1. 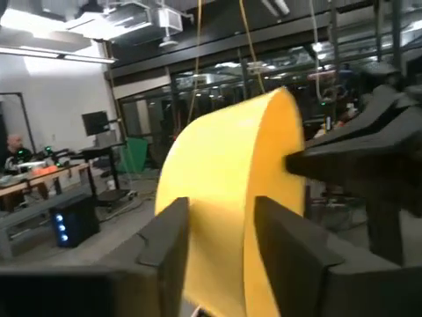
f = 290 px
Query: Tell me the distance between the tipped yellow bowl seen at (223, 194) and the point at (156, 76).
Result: Straight line: 18.0 ft.
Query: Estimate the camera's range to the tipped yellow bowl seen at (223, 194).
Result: It's 0.3 ft away.
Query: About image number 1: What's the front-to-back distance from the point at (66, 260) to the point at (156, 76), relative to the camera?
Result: It's 7.9 ft deeper.
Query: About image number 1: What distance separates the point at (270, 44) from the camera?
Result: Roughly 15.3 ft from the viewpoint.
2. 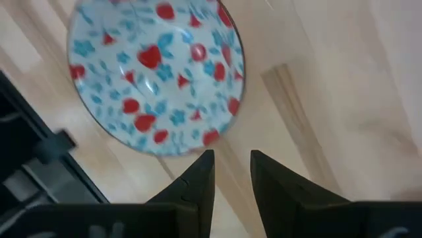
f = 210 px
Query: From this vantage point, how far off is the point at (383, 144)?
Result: Looks like 0.6 ft.
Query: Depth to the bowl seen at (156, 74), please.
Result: Its depth is about 0.6 ft.
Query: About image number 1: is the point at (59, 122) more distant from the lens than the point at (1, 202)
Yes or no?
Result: yes
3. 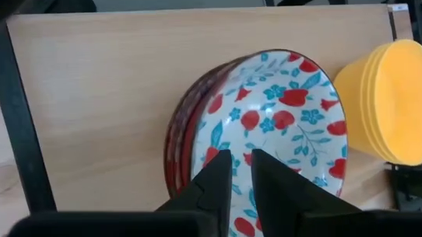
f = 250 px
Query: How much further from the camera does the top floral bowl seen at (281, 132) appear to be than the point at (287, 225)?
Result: The top floral bowl seen at (281, 132) is farther by 0.4 ft.
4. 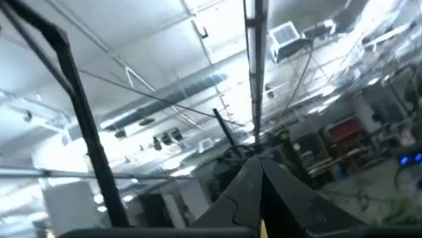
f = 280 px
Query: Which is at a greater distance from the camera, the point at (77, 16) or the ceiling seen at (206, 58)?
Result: The farther one is the ceiling seen at (206, 58).
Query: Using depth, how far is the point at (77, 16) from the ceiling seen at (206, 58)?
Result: I'd say 5.2 ft.
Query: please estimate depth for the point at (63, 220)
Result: About 12.5 ft from the camera.
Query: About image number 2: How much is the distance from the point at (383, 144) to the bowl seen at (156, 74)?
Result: Straight line: 0.7 ft.
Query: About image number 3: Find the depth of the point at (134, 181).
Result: Depth: 0.6 ft.
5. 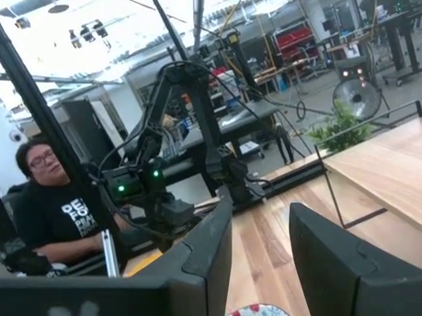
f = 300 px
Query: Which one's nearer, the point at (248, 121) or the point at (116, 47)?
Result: The point at (248, 121) is in front.
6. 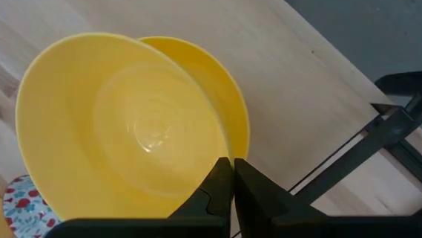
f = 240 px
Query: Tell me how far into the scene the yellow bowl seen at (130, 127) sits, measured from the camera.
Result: It's 0.5 ft away.
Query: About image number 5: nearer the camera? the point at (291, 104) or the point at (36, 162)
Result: The point at (36, 162), it seems.
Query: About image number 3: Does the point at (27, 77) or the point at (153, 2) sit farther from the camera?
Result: The point at (153, 2), by depth.
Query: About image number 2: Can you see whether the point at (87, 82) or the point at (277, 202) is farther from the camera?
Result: The point at (87, 82), it's more distant.
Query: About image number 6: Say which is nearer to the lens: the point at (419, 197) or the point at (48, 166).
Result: the point at (48, 166)
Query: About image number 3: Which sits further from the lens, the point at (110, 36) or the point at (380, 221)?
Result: Looks like the point at (110, 36).
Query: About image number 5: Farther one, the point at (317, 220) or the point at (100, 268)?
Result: I think the point at (100, 268).
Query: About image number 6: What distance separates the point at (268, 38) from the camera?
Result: 0.6 ft.
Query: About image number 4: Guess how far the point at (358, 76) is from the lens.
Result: Estimated at 15.2 ft.
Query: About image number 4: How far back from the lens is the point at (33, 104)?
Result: 10.0 ft.
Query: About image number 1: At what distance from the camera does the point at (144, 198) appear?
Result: The camera is 14.6 ft from the point at (144, 198).
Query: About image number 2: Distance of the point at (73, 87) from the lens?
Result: 0.7 ft from the camera.
